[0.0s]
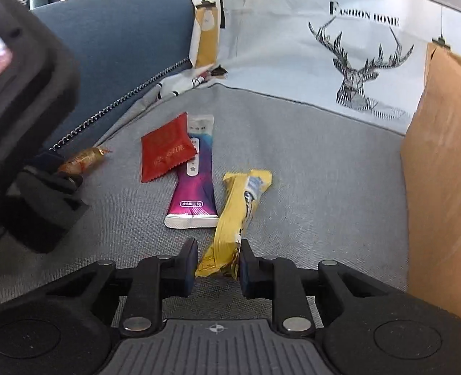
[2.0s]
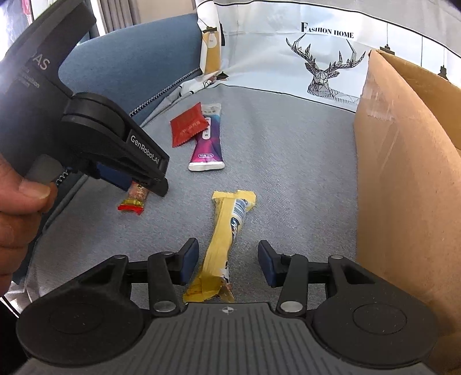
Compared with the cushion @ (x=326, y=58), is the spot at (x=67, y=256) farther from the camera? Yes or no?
No

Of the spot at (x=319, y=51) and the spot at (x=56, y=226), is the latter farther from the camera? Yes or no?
No

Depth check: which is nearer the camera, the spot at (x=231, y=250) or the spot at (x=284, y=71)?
The spot at (x=231, y=250)

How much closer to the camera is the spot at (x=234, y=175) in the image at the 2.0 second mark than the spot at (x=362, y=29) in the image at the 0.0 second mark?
0.130m

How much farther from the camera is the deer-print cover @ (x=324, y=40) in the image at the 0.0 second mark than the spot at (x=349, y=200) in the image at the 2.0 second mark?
0.189m

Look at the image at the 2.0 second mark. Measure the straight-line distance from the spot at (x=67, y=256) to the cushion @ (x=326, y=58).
0.576m

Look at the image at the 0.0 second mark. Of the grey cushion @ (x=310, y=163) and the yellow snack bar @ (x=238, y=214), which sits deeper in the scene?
The grey cushion

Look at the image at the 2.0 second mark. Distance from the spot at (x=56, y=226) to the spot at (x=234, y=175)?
0.224m

